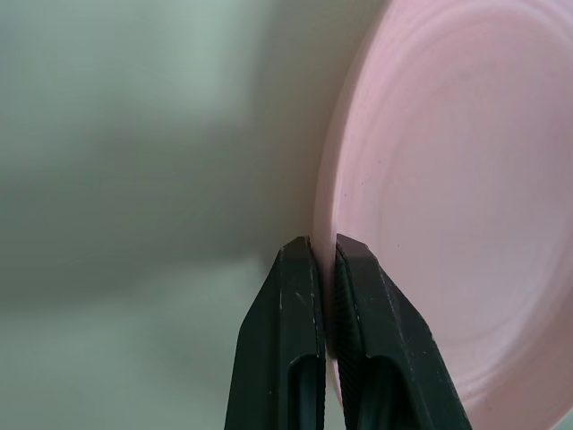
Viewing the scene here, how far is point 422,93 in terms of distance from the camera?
0.120 metres

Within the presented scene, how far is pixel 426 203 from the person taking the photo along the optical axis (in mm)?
125

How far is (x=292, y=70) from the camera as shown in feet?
0.328

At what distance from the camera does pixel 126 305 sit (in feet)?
0.322

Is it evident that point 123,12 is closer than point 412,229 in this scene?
Yes

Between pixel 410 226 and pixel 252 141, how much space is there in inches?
2.52

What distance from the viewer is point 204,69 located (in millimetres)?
92

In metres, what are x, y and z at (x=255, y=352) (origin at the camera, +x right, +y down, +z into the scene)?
(-0.006, 0.024, 0.063)

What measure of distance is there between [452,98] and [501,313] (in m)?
0.110

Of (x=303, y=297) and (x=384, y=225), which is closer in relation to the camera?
(x=303, y=297)

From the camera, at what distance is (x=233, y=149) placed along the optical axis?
98 millimetres

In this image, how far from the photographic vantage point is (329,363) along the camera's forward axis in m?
0.084

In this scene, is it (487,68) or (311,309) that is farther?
(487,68)

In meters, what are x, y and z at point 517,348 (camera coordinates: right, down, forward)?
(0.116, 0.066, 0.178)

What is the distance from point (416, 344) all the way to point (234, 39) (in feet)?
0.276

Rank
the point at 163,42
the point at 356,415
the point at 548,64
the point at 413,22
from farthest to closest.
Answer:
the point at 548,64 > the point at 413,22 > the point at 163,42 > the point at 356,415

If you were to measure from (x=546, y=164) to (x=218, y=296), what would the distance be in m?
0.146

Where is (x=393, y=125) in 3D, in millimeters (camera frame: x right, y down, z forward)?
(35, -30, 117)

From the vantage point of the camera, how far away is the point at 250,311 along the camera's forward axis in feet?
0.227

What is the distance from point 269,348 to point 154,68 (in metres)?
0.070

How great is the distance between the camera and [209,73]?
0.092 meters

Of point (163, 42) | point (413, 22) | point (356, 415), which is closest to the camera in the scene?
point (356, 415)
